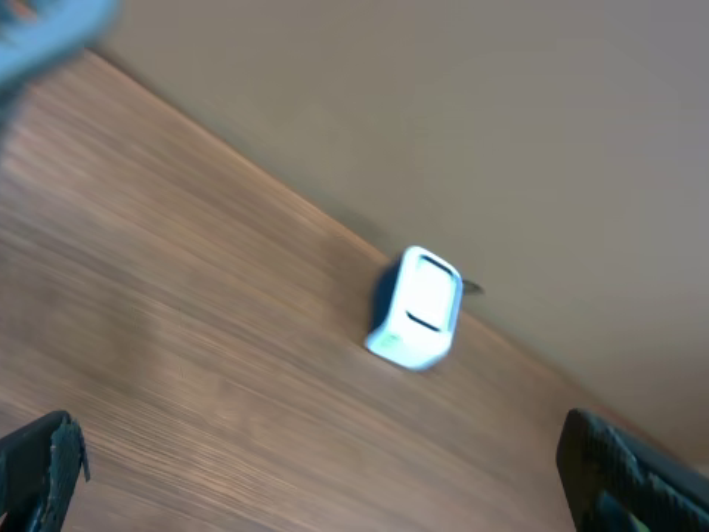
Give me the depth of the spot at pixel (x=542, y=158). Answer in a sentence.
The spot at pixel (x=542, y=158) has a depth from the camera of 568 millimetres.

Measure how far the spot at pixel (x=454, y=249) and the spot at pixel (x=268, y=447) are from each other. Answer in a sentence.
The spot at pixel (x=268, y=447) lies at a distance from the spot at pixel (x=454, y=249) of about 385 millimetres.

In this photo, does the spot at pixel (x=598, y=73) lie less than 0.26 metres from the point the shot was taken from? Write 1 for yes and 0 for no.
0

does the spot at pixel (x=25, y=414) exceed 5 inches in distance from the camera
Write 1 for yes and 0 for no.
1

